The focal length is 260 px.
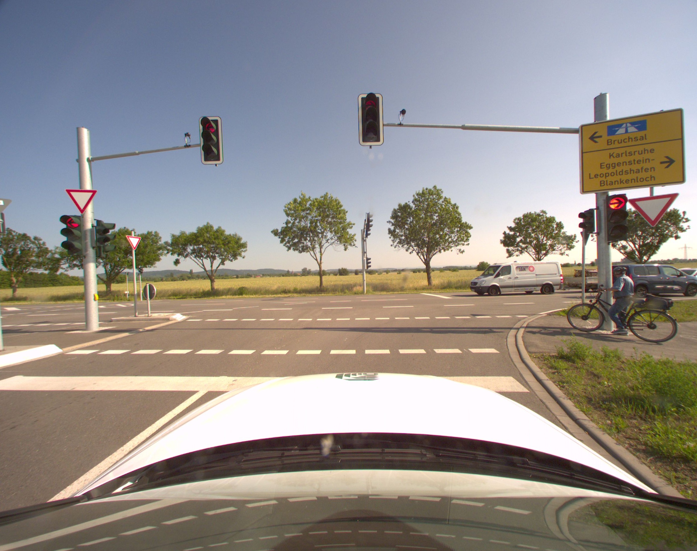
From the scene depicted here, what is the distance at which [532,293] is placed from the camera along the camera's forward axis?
18.8 meters

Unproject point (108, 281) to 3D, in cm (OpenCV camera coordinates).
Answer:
(-3296, 104, 3506)

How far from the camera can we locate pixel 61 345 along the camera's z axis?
19.0 ft

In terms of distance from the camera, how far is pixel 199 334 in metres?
7.01

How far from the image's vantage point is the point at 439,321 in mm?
8340

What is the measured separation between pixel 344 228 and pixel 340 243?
4719mm

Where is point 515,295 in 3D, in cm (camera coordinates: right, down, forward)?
(1079, 142, 1737)

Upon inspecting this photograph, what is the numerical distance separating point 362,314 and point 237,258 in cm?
3285

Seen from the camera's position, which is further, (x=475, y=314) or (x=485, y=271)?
(x=485, y=271)

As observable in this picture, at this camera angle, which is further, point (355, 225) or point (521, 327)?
point (355, 225)

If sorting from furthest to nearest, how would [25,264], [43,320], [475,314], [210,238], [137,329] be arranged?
1. [25,264]
2. [210,238]
3. [43,320]
4. [475,314]
5. [137,329]

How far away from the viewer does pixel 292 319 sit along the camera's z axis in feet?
30.8

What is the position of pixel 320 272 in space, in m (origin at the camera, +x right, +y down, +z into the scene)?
(-4.21, -0.20, 33.64)

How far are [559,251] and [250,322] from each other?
1455 inches

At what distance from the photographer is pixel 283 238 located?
31944mm

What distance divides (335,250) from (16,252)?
4507 centimetres

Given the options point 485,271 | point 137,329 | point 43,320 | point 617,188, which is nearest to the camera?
point 617,188

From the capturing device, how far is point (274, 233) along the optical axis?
1218 inches

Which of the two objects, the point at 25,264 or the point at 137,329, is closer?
the point at 137,329

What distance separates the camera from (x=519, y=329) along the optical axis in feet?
22.1

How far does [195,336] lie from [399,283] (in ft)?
112

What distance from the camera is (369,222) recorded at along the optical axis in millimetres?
19017

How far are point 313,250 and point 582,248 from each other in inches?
1074
